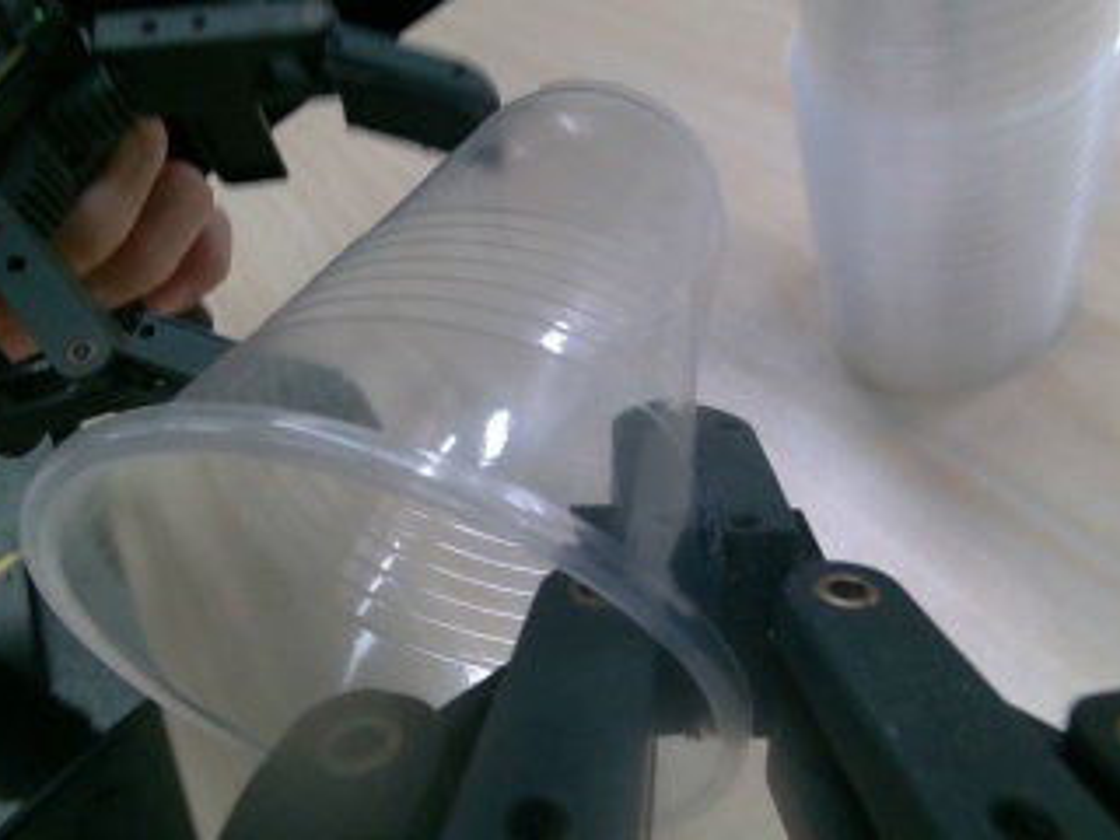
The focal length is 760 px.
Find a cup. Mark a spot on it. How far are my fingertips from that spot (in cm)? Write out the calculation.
Where the fingertips would meet: pixel (668, 463), depth ≈ 11.2 cm
Cup: pixel (957, 96), depth ≈ 14.7 cm
Ahead = object depth − fingertip depth = 14.7 − 11.2 = 3.5 cm
Right of the fingertips ≈ 5.9 cm
Down from the fingertips ≈ -6.9 cm
Straight-line distance = √(ahead² + right² + down²) = √(3.5² + 5.9² + (-6.9)²) = 9.7 cm
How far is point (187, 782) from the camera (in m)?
0.232
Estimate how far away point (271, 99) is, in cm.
17.0
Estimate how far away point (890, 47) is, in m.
0.147
